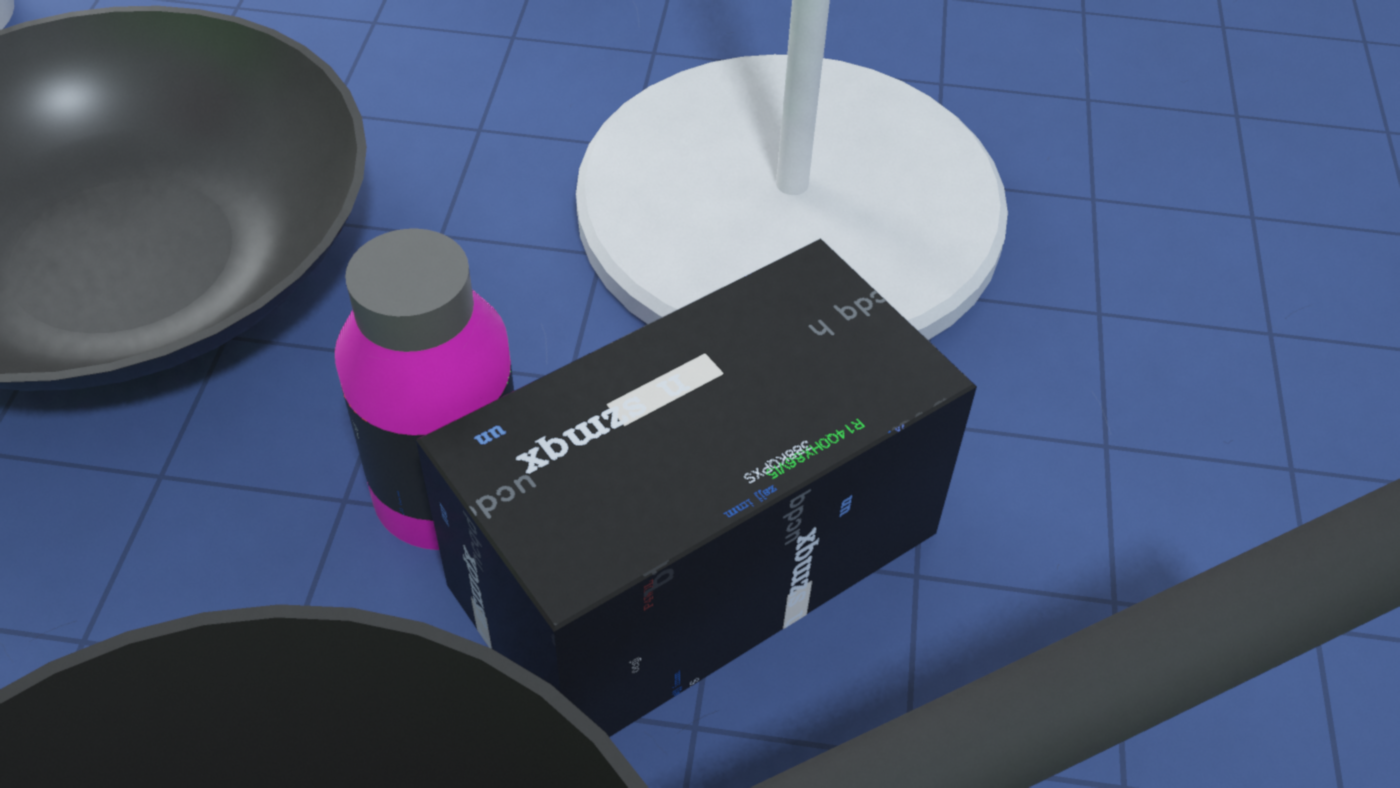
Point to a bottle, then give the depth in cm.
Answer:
(414, 364), 35.2 cm

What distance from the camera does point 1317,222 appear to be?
1.646 feet

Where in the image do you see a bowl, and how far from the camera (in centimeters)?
[159,187], 49.2 centimeters

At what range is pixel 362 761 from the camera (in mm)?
330

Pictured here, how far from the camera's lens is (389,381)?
35.5 cm

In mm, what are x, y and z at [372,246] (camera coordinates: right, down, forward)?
(-82, -37, 355)

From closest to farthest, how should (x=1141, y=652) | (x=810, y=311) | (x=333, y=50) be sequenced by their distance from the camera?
(x=1141, y=652) → (x=810, y=311) → (x=333, y=50)

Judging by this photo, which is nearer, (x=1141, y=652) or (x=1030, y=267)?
(x=1141, y=652)

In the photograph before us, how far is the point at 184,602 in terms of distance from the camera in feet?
1.291

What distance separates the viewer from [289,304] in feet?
1.524

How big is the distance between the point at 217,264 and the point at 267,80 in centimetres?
7.1

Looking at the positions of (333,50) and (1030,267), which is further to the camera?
(333,50)

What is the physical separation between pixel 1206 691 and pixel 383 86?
38.5 centimetres

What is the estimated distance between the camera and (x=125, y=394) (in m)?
0.439

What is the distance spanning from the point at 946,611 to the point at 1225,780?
8.3 cm

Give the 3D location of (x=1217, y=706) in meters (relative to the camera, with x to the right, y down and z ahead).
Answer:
(0.139, 0.084, 0.381)

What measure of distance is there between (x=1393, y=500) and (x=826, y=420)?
0.424ft

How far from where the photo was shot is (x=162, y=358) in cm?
39.9

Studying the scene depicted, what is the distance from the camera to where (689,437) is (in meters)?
0.347
